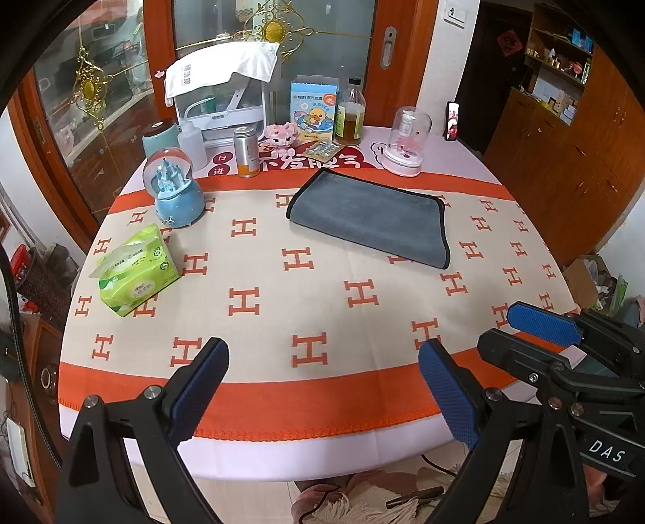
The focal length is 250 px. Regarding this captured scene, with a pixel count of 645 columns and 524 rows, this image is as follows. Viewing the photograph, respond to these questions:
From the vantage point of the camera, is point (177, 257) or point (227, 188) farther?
point (227, 188)

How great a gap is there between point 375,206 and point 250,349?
0.35 metres

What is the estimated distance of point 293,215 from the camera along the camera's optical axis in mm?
423

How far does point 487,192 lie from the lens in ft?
1.91

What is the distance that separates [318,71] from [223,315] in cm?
81.0

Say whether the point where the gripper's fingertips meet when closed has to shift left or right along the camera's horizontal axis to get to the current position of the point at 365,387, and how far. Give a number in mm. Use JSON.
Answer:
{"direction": "right", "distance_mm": 58}

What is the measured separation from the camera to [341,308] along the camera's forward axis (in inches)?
14.05

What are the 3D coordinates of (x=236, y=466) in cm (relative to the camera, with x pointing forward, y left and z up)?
(22.3, 10.5, -24.0)

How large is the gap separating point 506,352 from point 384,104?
88.0 cm

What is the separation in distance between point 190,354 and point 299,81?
65.8 centimetres

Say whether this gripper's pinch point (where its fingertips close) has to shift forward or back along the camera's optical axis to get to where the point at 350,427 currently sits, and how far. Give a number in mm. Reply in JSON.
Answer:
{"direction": "forward", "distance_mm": 133}

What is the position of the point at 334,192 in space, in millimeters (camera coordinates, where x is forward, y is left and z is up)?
(489, -28, 164)

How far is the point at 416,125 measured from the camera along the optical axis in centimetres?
46.9

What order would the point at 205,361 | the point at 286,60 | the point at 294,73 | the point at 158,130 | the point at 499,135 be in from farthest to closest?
the point at 499,135, the point at 294,73, the point at 286,60, the point at 158,130, the point at 205,361

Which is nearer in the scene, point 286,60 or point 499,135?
point 286,60

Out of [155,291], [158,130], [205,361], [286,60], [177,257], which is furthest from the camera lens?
[286,60]

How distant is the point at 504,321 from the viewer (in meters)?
0.36

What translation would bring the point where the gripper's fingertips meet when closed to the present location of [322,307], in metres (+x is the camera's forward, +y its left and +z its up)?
(0.226, -0.002, -0.015)

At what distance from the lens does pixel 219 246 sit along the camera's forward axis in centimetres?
40.6

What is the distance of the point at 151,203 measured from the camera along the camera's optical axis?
465 millimetres

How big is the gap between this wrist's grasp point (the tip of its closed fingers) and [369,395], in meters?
0.21

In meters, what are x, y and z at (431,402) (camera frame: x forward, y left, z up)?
(0.282, -0.151, -0.177)

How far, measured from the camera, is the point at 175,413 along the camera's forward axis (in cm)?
6.2

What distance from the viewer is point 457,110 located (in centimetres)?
68.9

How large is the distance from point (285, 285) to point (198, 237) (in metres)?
0.20

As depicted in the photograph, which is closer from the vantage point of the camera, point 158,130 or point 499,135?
point 158,130

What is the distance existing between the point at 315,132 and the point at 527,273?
2.167 ft
